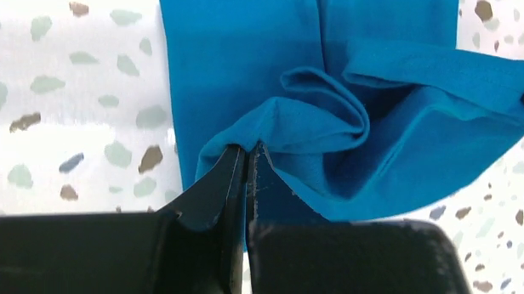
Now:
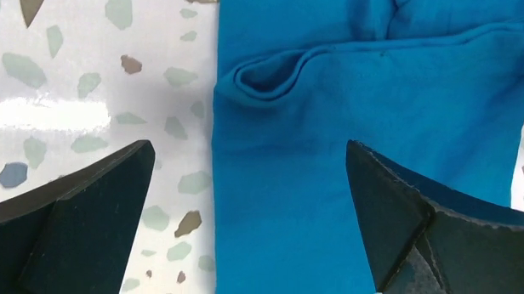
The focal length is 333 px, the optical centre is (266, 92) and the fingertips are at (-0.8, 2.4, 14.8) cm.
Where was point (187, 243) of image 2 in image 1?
[151, 178]
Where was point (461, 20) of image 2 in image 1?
out of view
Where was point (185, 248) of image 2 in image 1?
[150, 184]
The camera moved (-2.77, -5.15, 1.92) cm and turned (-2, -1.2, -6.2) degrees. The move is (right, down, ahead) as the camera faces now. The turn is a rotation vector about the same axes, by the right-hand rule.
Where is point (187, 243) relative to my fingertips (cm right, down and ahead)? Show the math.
Match in image 1: (151, 178)
Lens distortion: small
With the camera's turn undone = (151, 178) rotated by (2, 1.2, 6.2) degrees = (152, 153)
Disparity in y = 153 - 243 = -90 px
Pixels from centre = 153 - 92 = 61 px
Depth = (focal length * move down - pixels from centre * move ahead) / disparity = (333 * (-5.15) - 61 * 1.92) / (-90) = (-1714.95 - 117.12) / (-90) = -1832.07 / (-90) = 20.4 cm
Right of the camera = (x - centre x) * depth / focal length = (187 - 266) * 20.4 / 333 = -4.8 cm
Down from the camera = (y - centre y) * depth / focal length = (243 - 92) * 20.4 / 333 = 9.3 cm
Offset = (right, down, depth) - fingertips = (-4.8, 9.3, 20.4) - (-0.8, 2.4, 14.8) = (-4.0, 6.9, 5.6) cm
Between the fingers? no
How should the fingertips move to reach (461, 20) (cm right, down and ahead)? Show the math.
Match in image 1: out of view, so can't triangulate
Depth by eye ≈ 20.6 cm
Right of the camera = (x - centre x) * depth / focal length = (461 - 266) * 20.6 / 333 = 12.1 cm
Down from the camera = (y - centre y) * depth / focal length = (20 - 92) * 20.6 / 333 = -4.5 cm
Offset = (right, down, depth) - fingertips = (12.1, -4.5, 20.6) - (-0.8, 2.4, 14.8) = (12.9, -6.9, 5.8) cm
Between the fingers? no
